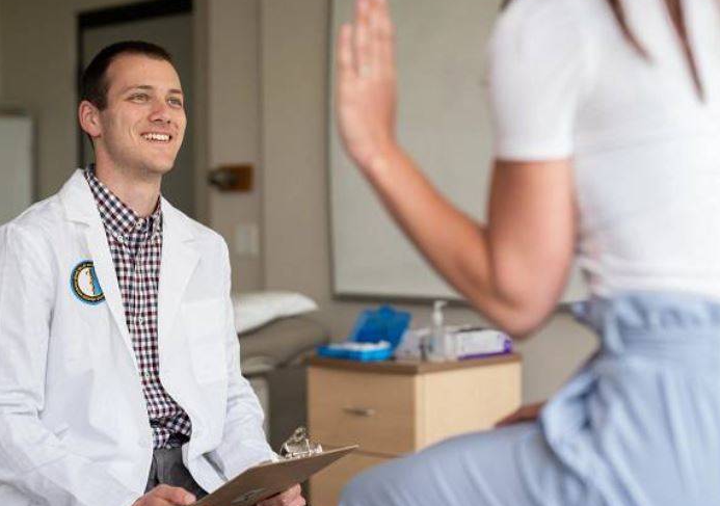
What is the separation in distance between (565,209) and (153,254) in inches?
57.6

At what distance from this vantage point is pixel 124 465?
228cm

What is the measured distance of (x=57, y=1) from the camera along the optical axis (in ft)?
24.3

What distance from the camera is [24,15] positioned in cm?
765

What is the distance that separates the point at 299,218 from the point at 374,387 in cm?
143

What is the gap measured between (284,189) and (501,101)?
4.43 metres

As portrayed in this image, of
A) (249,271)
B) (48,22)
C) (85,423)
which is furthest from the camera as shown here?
(48,22)

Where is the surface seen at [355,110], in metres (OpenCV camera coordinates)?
(0.00, -0.13, 1.23)

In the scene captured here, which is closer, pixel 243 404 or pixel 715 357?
pixel 715 357

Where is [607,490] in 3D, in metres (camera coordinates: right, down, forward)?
(0.20, 0.19, 1.12)

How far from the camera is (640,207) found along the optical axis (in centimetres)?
114

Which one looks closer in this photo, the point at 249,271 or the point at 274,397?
the point at 274,397

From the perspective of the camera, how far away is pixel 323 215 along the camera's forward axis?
541 centimetres

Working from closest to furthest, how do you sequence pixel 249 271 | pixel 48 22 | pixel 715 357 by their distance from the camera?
pixel 715 357 → pixel 249 271 → pixel 48 22

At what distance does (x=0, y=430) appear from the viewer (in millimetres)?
2240

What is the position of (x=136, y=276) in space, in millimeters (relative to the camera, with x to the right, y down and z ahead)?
(-404, 43, 2472)

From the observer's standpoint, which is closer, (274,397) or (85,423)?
(85,423)

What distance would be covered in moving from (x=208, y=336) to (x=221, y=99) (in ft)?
11.4

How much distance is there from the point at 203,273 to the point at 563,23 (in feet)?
5.01

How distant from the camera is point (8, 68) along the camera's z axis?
780cm

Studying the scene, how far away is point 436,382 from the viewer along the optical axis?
419cm

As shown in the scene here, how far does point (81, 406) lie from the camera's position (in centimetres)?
232

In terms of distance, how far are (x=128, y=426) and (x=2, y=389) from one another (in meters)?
0.22
